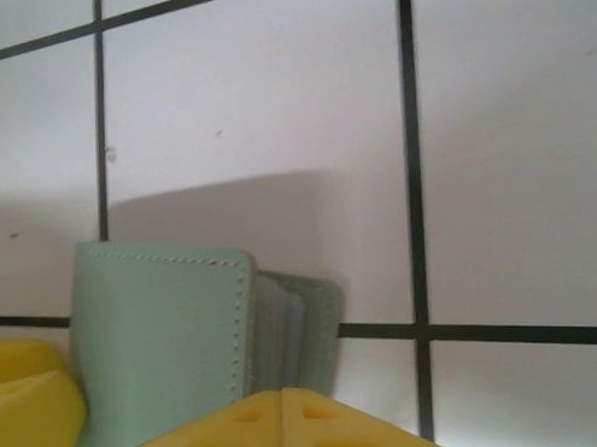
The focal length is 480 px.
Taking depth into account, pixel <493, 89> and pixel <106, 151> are 11.7 cm apart.
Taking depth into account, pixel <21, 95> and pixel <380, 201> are 13.7 cm apart.
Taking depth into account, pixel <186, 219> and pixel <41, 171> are 6.3 cm apart.
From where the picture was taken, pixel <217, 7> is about 14.3 cm away.
